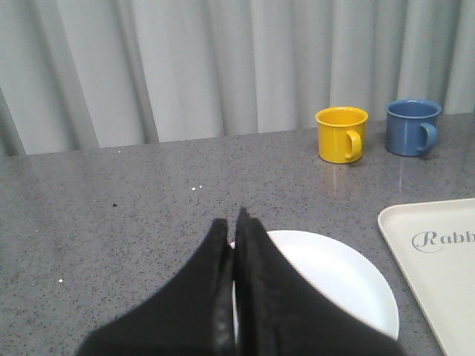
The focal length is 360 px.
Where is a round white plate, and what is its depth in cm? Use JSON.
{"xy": [335, 268], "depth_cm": 37.1}
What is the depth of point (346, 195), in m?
0.492
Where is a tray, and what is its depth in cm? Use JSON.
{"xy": [429, 236], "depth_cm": 39.9}
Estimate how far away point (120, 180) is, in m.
0.601
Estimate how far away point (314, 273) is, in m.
0.373
